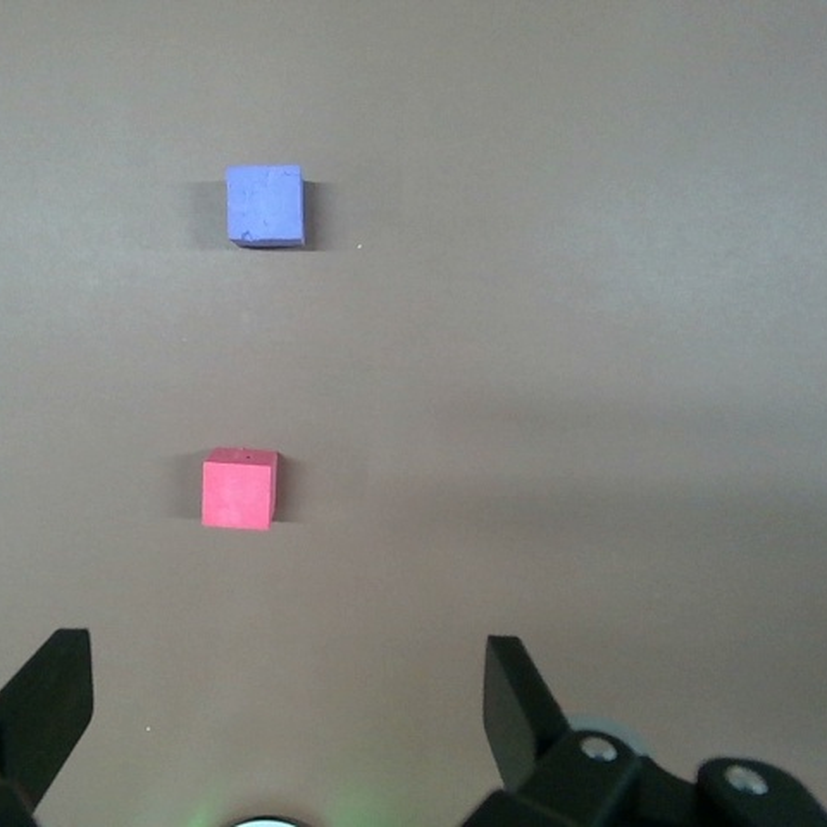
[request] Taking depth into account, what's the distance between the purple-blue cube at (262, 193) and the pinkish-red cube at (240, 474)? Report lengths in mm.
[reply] 238 mm.
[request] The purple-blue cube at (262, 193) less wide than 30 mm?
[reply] No.
